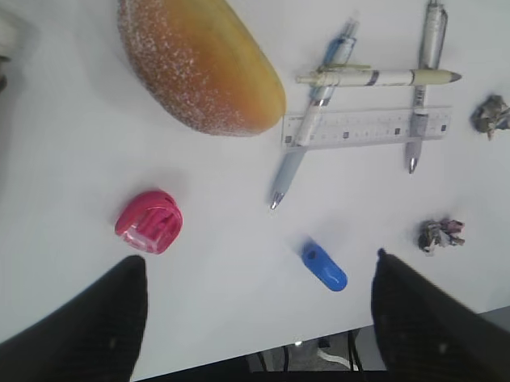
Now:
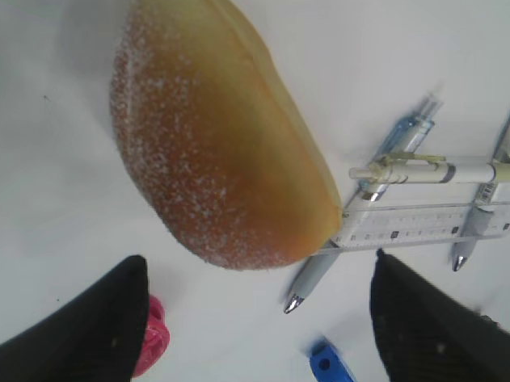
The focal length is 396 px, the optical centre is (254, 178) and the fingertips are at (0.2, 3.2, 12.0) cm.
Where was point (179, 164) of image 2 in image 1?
[162, 43]
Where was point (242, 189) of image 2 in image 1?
[203, 59]
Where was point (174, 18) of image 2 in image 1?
out of view
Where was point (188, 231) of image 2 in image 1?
[174, 90]
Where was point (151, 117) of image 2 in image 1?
[142, 16]
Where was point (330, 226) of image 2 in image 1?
[276, 99]
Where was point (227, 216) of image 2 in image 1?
[197, 78]
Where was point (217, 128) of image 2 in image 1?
[182, 18]
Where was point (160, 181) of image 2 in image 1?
[152, 57]
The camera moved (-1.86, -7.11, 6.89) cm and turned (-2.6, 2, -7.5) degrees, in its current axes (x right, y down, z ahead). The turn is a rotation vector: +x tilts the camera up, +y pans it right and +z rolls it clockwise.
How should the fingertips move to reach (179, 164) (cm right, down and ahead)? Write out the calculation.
Same point in image 1: (162, 43)
Lens distortion: small
Corrected for the turn = (162, 43) rotated by (2.6, -2, 7.5) degrees = (166, 9)
Parallax in y = 9 - 164 = -155 px
Pixels from centre = 9 - 178 = -169 px
Depth = (focal length * move down - pixels from centre * move ahead) / parallax = (396 * (-7.11) - (-169) * 6.89) / (-155) = (-2815.56 - (-1164.41)) / (-155) = -1651.15 / (-155) = 10.7 cm
Right of the camera = (x - centre x) * depth / focal length = (179 - 254) * 10.7 / 396 = -2.0 cm
Down from the camera = (y - centre y) * depth / focal length = (164 - 178) * 10.7 / 396 = -0.4 cm
From the fingertips = (right, down, depth) - fingertips = (-2.0, -0.4, 10.7) - (0.2, 3.2, 12.0) = (-2.2, -3.6, -1.3) cm
Would closing now pinch that exact spot? no
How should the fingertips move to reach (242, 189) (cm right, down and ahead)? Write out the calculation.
Same point in image 1: (203, 59)
Lens distortion: small
Corrected for the turn = (203, 59) rotated by (2.6, -2, 7.5) degrees = (206, 32)
Parallax in y = 32 - 189 = -157 px
Pixels from centre = 32 - 178 = -146 px
Depth = (focal length * move down - pixels from centre * move ahead) / parallax = (396 * (-7.11) - (-146) * 6.89) / (-157) = (-2815.56 - (-1005.94)) / (-157) = -1809.62 / (-157) = 11.5 cm
Right of the camera = (x - centre x) * depth / focal length = (242 - 254) * 11.5 / 396 = -0.3 cm
Down from the camera = (y - centre y) * depth / focal length = (189 - 178) * 11.5 / 396 = 0.3 cm
From the fingertips = (right, down, depth) - fingertips = (-0.3, 0.3, 11.5) - (0.2, 3.2, 12.0) = (-0.5, -2.9, -0.5) cm
Would closing now pinch that exact spot? no
